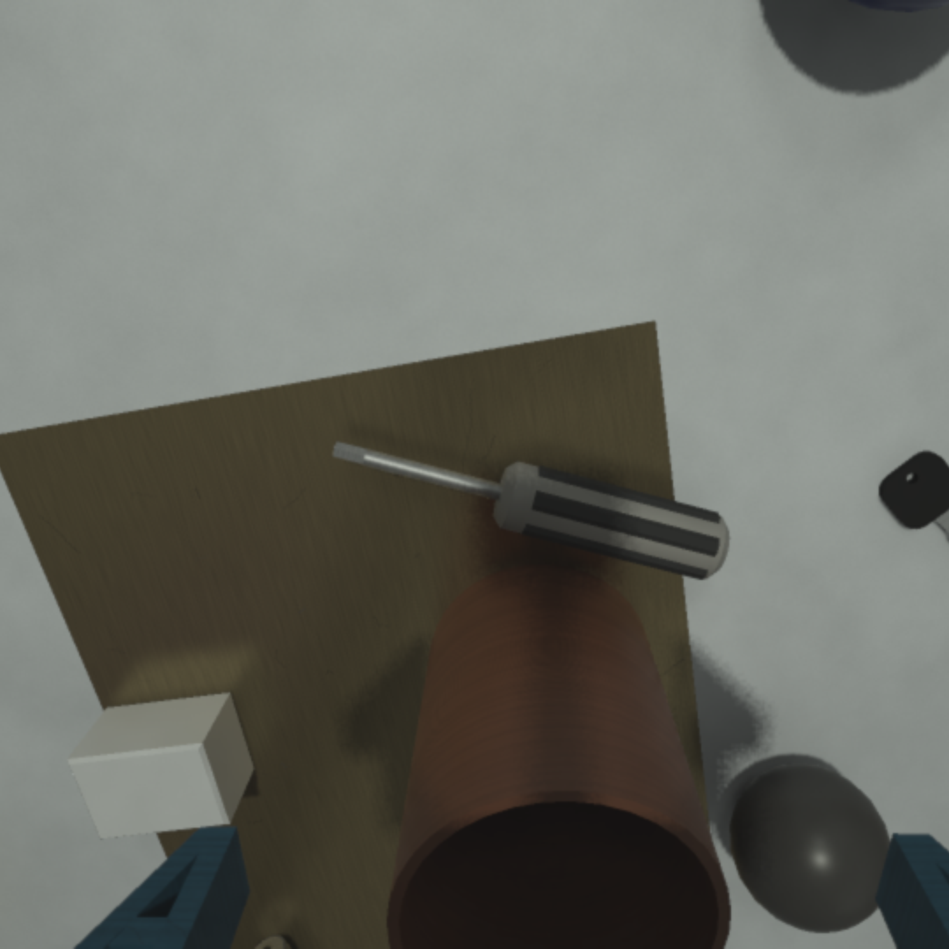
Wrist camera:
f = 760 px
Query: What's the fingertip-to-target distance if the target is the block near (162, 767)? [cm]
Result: 21.5 cm
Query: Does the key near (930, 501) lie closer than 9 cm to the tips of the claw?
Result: No
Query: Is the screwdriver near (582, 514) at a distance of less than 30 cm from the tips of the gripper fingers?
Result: Yes
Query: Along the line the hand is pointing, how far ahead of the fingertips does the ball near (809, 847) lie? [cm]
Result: 11.7 cm
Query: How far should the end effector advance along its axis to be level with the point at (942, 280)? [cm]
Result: 17.8 cm
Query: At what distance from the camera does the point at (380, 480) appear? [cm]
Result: 26.3 cm
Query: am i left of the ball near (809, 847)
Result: Yes
